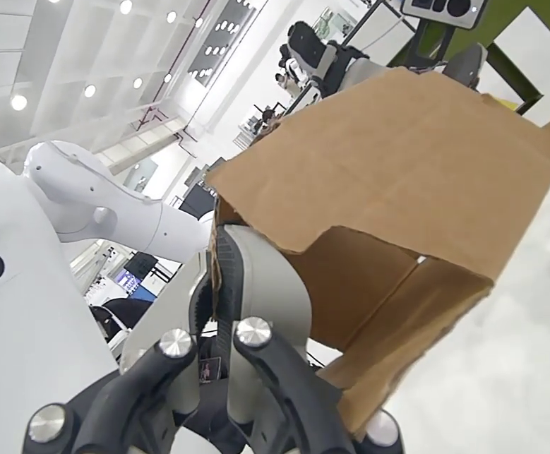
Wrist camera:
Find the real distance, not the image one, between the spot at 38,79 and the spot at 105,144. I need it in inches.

83.7 inches

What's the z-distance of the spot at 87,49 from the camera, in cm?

472.8 centimetres

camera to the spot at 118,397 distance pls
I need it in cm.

6.4 centimetres

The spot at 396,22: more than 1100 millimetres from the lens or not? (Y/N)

Y

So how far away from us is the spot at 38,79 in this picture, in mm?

4163 millimetres

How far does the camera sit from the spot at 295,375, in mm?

74 millimetres

